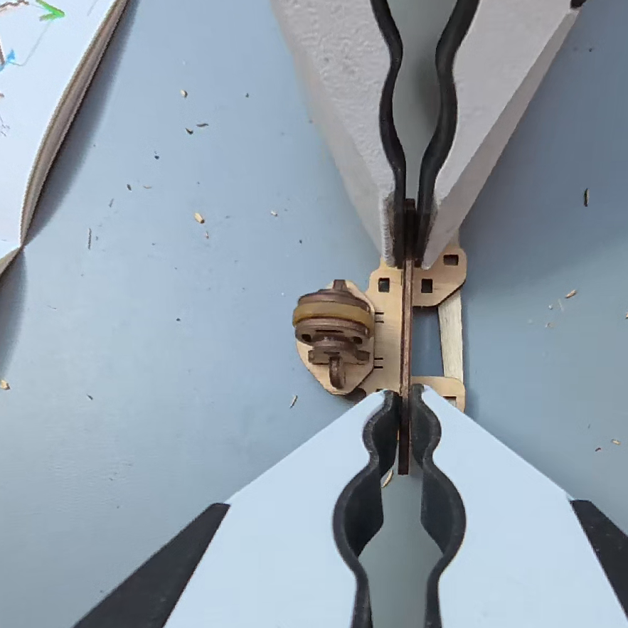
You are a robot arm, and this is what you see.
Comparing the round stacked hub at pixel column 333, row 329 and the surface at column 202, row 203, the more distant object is the surface at column 202, row 203.
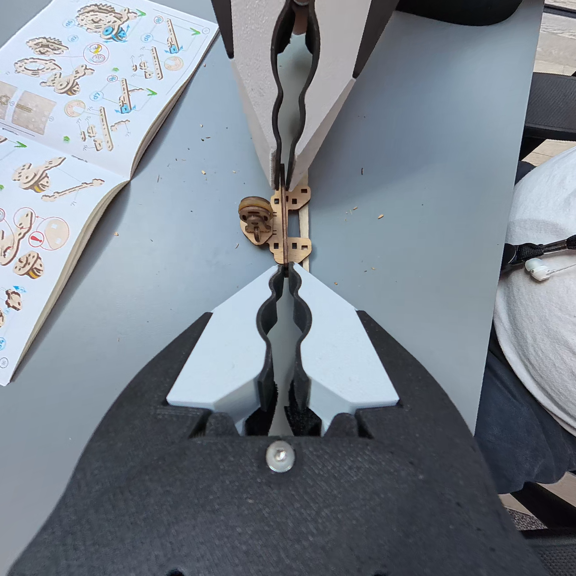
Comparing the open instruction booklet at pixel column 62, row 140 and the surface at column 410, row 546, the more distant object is the open instruction booklet at pixel column 62, row 140.
